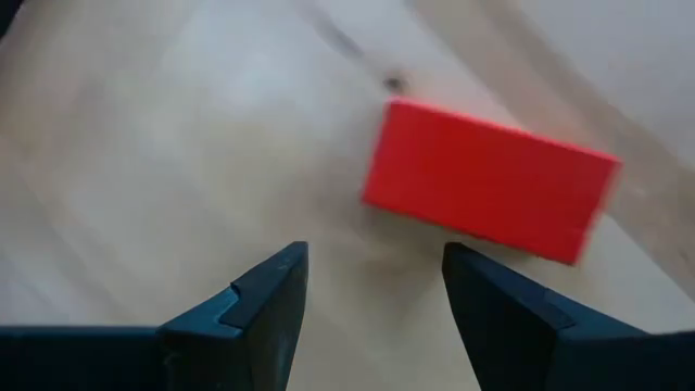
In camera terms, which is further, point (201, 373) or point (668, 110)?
point (668, 110)

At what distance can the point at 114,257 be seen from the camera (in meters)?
0.135

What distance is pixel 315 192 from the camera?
11.7cm

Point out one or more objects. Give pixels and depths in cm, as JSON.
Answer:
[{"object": "red block", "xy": [490, 178], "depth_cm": 8.9}]

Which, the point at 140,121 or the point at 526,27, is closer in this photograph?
the point at 526,27

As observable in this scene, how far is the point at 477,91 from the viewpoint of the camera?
104mm

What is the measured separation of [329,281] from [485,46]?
3.49 inches

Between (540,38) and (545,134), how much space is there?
0.088 ft

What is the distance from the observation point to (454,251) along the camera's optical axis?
0.098m

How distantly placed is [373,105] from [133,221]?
9.8 centimetres

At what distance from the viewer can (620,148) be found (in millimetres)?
100

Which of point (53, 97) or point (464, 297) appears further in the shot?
point (53, 97)

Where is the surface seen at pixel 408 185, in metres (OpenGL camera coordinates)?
(0.016, 0.004, -0.094)

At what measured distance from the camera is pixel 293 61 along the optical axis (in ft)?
0.365

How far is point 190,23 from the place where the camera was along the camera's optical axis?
0.115 meters

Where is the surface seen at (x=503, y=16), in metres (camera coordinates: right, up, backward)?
(0.044, 0.052, -0.099)

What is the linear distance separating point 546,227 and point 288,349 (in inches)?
2.79

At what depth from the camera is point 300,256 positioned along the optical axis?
3.72 inches
